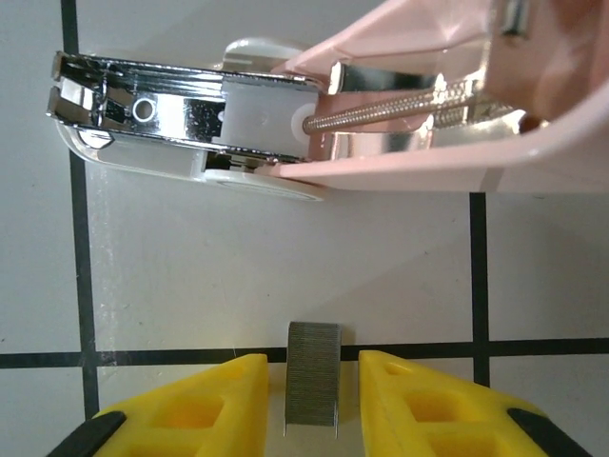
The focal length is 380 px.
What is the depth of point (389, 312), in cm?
9.3
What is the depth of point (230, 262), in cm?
9.5
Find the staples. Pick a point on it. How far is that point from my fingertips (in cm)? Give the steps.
Where the fingertips would meet: at (312, 371), depth ≈ 9.3 cm
Staples: at (314, 386), depth ≈ 9.4 cm
Ahead = object depth - fingertip depth = 9.4 - 9.3 = 0.1 cm
Right of the fingertips ≈ 0.0 cm
Down from the fingertips ≈ 0.4 cm
Distance = √(ahead² + right² + down²) = √(0.1² + 0.0² + 0.4²) = 0.4 cm
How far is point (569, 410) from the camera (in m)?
0.093
